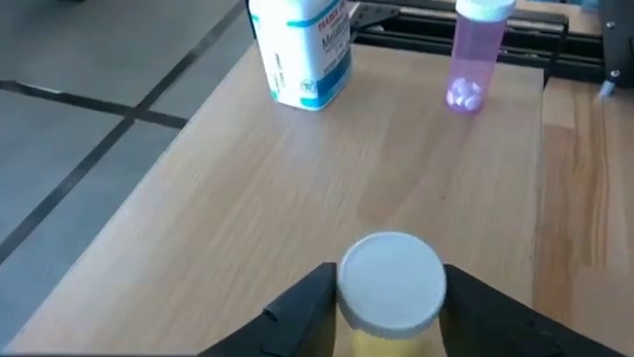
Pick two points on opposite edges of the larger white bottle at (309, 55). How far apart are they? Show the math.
Actual size ≈ 5.2 cm
Opposite edges: (260, 55), (350, 55)
Size in the image = 350 − 260 = 90 px
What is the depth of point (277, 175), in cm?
19.6
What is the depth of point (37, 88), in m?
1.88
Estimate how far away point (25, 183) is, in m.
1.51
